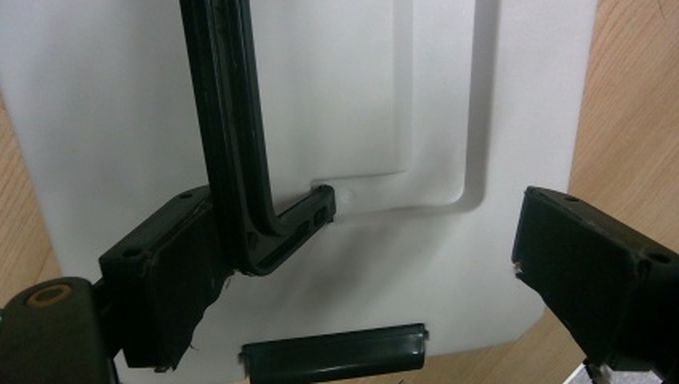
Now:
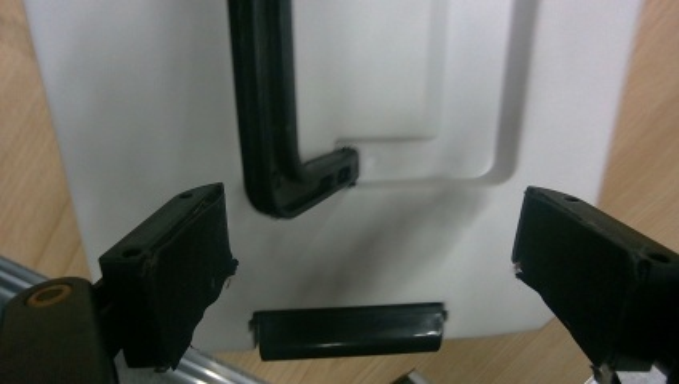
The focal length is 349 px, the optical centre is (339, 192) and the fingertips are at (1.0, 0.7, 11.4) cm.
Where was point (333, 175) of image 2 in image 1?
[309, 219]
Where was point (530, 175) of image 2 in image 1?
[499, 200]
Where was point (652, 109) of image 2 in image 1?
[611, 126]
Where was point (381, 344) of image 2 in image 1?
[367, 366]
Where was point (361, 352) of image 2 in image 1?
[348, 375]
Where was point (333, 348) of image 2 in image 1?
[322, 373]
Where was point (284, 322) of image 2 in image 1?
[272, 352]
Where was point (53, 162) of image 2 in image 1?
[33, 209]
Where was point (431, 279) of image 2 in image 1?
[411, 301]
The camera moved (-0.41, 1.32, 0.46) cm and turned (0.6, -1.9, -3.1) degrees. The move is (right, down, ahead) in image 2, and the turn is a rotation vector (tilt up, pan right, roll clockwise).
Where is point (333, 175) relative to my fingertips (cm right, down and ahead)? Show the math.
Same point in image 1: (309, 219)
Lens distortion: small
Corrected for the turn = (309, 219) rotated by (-0.6, 1.9, 3.1) degrees = (319, 221)
Shift in y = 221 − 175 = 46 px
Pixels from centre = 221 − 192 = 29 px
Depth = (focal length × move down − pixels from centre × move ahead) / shift = (349 × 1.32 − 29 × 0.46) / 46 = (460.68 − 13.34) / 46 = 447.34 / 46 = 9.7 cm
Right of the camera = (x − centre x) × depth / focal length = (333 − 339) × 9.7 / 349 = -0.2 cm
Down from the camera = (y − centre y) × depth / focal length = (175 − 192) × 9.7 / 349 = -0.5 cm
From the fingertips = (right, down, depth) − fingertips = (-0.2, -0.5, 9.7) − (1.0, 0.7, 11.4) = (-1.2, -1.2, -1.7) cm
Between the fingers? maybe
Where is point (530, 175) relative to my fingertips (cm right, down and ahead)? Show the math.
Same point in image 1: (499, 200)
Lens distortion: small
Corrected for the turn = (499, 200) rotated by (-0.6, 1.9, 3.1) degrees = (513, 213)
Shift in y = 213 − 175 = 38 px
Pixels from centre = 213 − 192 = 21 px
Depth = (focal length × move down − pixels from centre × move ahead) / shift = (349 × 1.32 − 21 × 0.46) / 38 = (460.68 − 9.66) / 38 = 451.02 / 38 = 11.9 cm
Right of the camera = (x − centre x) × depth / focal length = (530 − 339) × 11.9 / 349 = 6.5 cm
Down from the camera = (y − centre y) × depth / focal length = (175 − 192) × 11.9 / 349 = -0.6 cm
From the fingertips = (right, down, depth) − fingertips = (6.5, -0.6, 11.9) − (1.0, 0.7, 11.4) = (5.5, -1.3, 0.5) cm
Between the fingers? no
